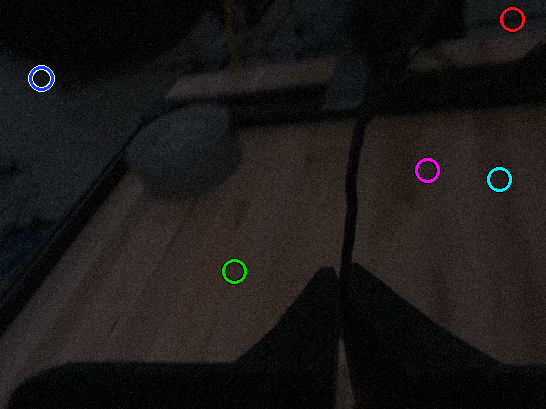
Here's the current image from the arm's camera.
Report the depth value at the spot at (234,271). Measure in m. 0.390
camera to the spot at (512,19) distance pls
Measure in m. 2.039
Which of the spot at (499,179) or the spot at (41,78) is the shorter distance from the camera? spot at (499,179)
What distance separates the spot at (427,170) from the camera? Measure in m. 0.407
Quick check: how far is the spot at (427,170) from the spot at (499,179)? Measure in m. 0.070
